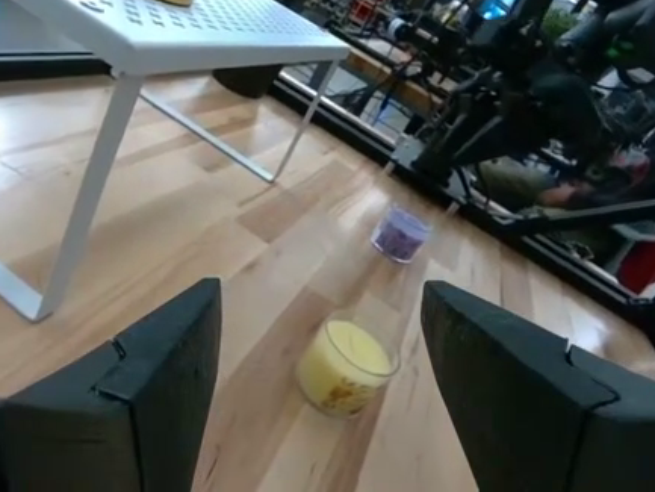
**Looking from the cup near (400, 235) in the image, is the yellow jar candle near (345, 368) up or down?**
down

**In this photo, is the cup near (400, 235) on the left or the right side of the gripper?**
right

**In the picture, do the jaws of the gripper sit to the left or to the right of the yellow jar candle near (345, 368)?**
left

